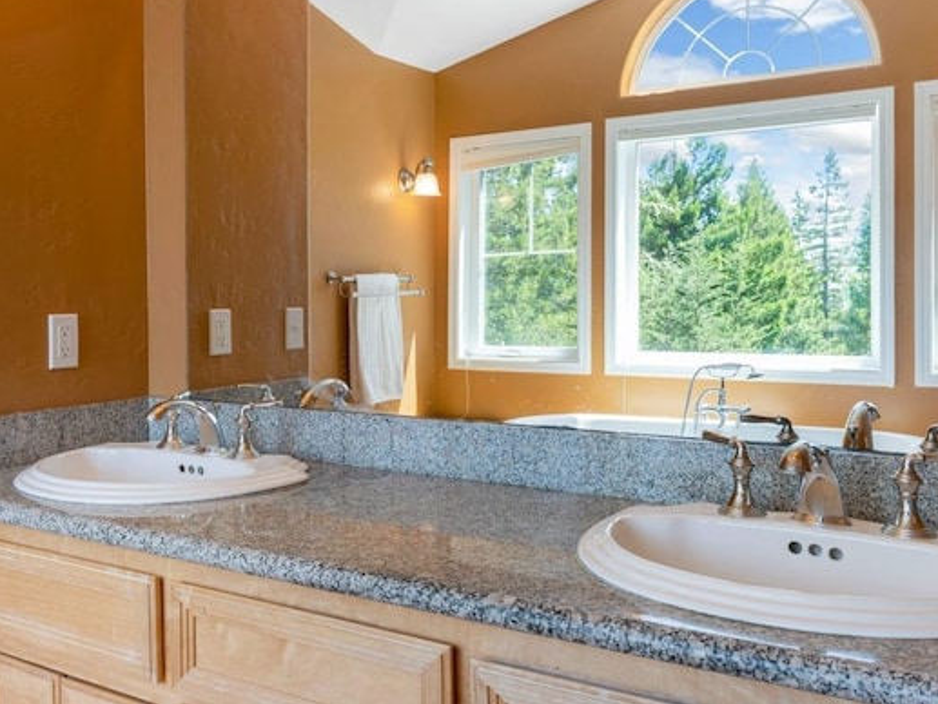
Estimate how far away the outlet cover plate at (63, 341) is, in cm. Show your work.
Edge pixels: (62, 313), (63, 369)
Physical size ≈ 12.3 cm
Size in pixels = √((63 − 62)² + (369 − 313)²) = 56 px
Focal length ≈ 840 px
Distance = focal length × physical size / size in pixels = 840 × 12.3 / 56 = 184.5 cm
